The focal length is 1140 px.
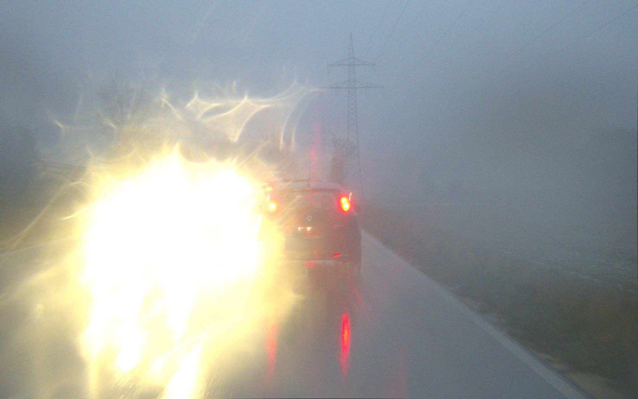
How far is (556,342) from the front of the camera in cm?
1041

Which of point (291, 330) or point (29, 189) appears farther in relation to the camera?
point (29, 189)

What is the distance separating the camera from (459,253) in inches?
823

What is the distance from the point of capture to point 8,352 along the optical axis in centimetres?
1026

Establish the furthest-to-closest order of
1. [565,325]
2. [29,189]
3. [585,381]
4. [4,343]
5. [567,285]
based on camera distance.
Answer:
[29,189]
[567,285]
[565,325]
[4,343]
[585,381]

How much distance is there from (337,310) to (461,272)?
6.70 ft

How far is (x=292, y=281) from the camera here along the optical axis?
1711 cm

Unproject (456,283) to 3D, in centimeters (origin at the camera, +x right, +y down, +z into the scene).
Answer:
(208, 130, 1698)

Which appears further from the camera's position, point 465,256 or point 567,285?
point 465,256

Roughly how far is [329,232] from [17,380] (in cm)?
878

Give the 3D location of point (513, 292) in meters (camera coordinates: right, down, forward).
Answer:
(2.60, 1.27, 15.07)

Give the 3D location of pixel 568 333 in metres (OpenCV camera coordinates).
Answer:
(2.44, 1.33, 11.04)

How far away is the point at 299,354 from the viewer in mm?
17013

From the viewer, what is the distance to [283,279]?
56.1 feet

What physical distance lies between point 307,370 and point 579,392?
9018mm

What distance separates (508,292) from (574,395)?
645 centimetres

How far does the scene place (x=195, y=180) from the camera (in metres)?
36.5

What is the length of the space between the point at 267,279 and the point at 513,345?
7.06 m

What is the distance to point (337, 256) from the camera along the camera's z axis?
17111 mm

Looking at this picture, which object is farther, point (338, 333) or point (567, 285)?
point (338, 333)

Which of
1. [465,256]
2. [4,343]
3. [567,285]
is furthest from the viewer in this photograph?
[465,256]

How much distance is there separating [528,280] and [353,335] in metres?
3.11

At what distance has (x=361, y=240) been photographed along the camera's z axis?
1710 cm
